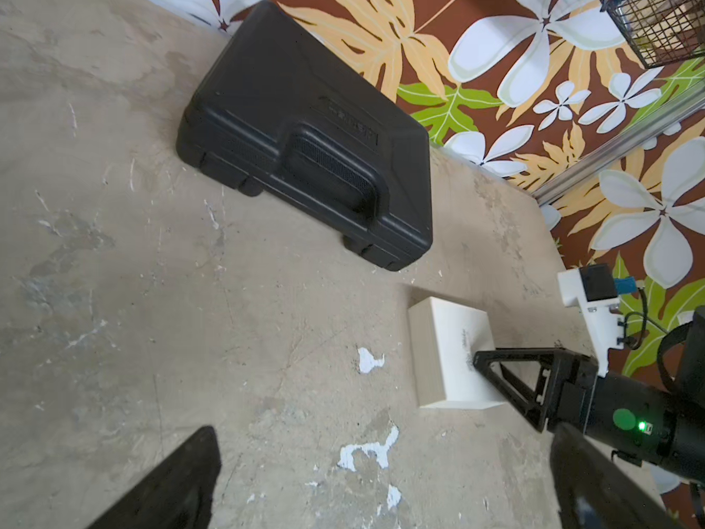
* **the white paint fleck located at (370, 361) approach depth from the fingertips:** 6.9in
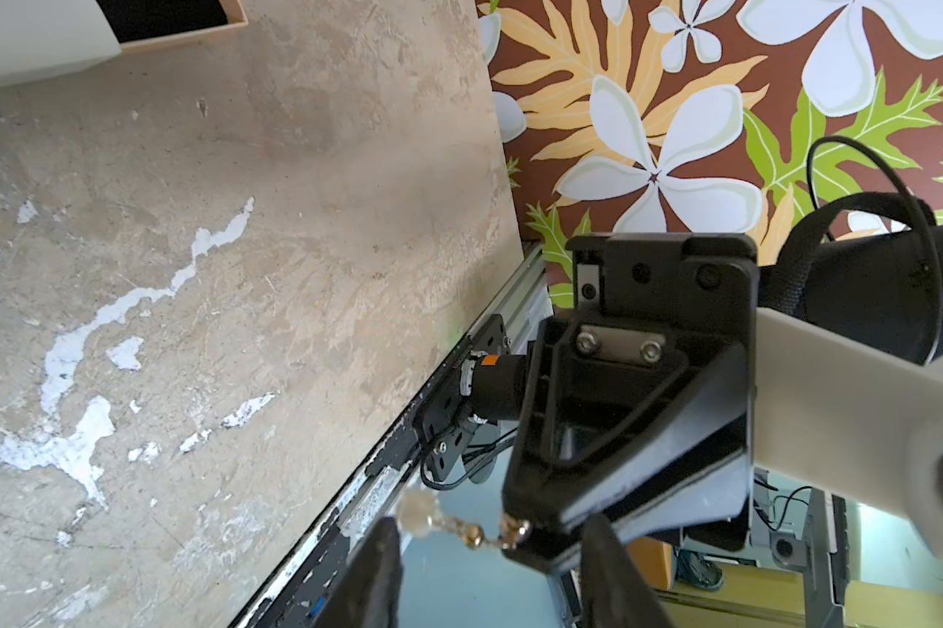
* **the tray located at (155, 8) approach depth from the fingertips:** 7.8in
